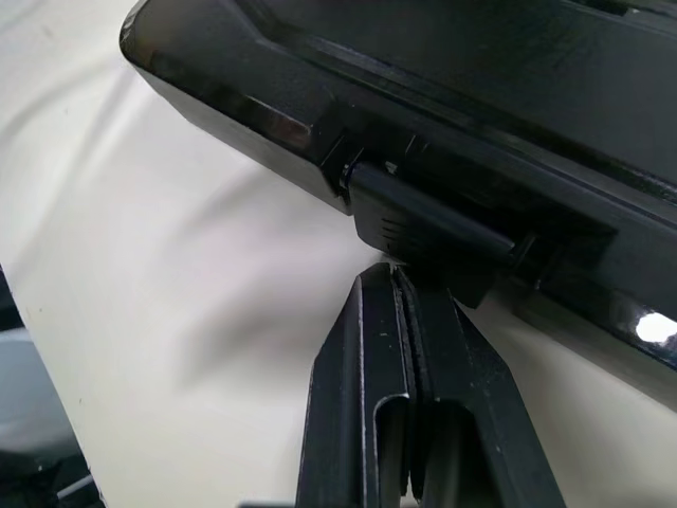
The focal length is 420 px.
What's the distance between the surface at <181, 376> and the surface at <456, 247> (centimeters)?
8.0 centimeters
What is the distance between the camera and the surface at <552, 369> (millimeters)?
85 millimeters
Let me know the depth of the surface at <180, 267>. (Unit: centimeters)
11.9 centimeters
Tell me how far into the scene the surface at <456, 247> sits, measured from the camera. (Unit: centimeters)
7.0 centimeters
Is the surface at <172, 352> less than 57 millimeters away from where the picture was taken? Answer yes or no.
No
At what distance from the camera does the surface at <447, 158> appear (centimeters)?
6.8 centimeters
